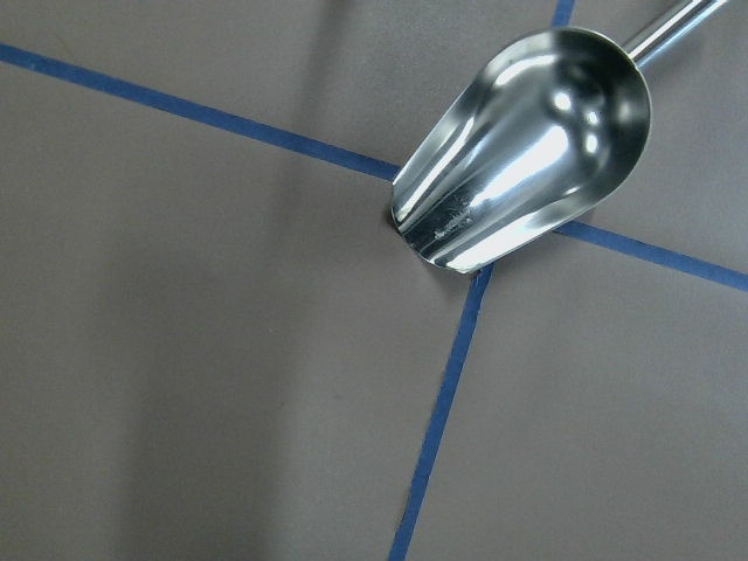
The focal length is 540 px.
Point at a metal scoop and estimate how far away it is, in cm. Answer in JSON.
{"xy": [546, 131], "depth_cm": 30.9}
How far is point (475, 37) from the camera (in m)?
0.327
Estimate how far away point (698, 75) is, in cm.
33.5
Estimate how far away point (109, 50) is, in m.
0.316
